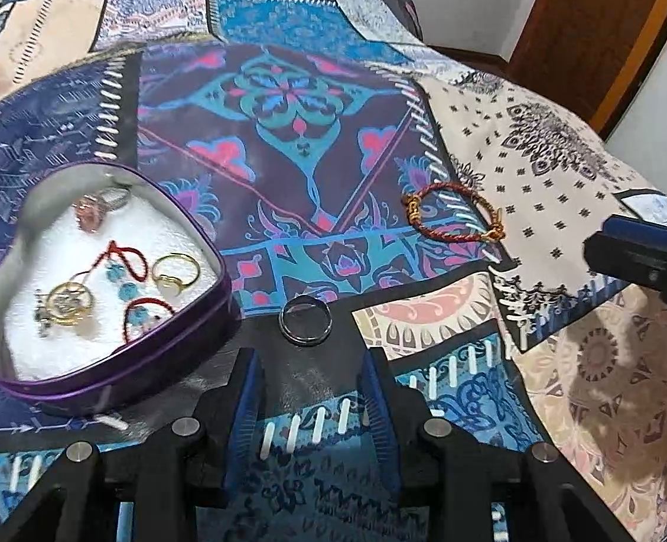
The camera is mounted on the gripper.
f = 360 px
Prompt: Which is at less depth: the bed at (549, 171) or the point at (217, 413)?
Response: point at (217, 413)

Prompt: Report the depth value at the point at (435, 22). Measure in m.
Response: 1.475

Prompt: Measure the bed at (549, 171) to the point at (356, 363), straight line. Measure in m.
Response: 0.189

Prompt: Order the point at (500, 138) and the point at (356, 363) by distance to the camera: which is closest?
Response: point at (356, 363)

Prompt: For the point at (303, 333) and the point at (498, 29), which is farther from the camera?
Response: point at (498, 29)

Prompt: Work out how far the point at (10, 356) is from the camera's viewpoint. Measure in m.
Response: 0.086

